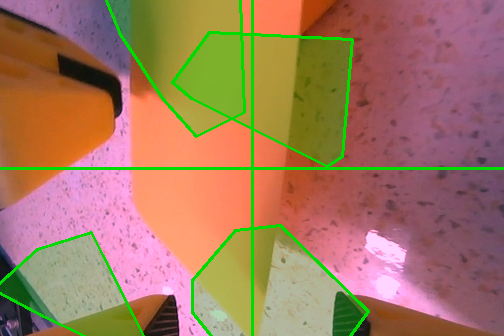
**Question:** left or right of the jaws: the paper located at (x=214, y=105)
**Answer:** left

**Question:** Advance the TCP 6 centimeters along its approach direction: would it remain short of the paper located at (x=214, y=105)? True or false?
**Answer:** false

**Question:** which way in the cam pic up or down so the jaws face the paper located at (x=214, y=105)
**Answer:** up

